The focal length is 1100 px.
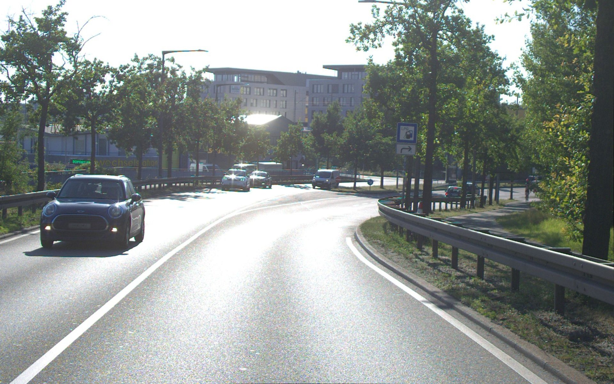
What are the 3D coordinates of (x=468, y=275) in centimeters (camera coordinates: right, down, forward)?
(243, 129, 1633)

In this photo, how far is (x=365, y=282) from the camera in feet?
51.9

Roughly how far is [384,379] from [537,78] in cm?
2776

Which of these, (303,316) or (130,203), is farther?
(130,203)

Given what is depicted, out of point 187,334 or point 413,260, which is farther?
point 413,260

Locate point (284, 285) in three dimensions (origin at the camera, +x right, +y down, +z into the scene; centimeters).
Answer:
(-28, 132, 1489)

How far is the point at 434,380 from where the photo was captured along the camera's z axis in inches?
322

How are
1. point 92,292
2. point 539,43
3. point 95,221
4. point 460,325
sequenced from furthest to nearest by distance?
point 539,43 → point 95,221 → point 92,292 → point 460,325

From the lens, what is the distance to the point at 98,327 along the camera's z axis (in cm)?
1089

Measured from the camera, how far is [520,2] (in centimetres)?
1249

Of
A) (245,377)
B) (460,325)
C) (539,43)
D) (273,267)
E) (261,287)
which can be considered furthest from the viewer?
(539,43)

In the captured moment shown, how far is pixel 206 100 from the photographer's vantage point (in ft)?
240

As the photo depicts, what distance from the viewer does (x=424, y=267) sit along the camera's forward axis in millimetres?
17387

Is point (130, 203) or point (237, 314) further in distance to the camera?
point (130, 203)

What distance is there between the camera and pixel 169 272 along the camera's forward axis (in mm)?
16695

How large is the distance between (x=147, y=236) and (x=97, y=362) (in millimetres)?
16473

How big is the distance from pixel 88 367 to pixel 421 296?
6.10 m

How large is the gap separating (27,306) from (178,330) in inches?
100

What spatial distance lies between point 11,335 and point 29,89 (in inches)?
1023

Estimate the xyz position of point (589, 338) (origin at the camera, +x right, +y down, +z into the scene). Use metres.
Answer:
(2.57, 1.35, 9.89)

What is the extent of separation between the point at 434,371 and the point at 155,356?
2349 mm

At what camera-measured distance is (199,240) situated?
80.1ft

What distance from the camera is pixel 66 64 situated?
36.0 m
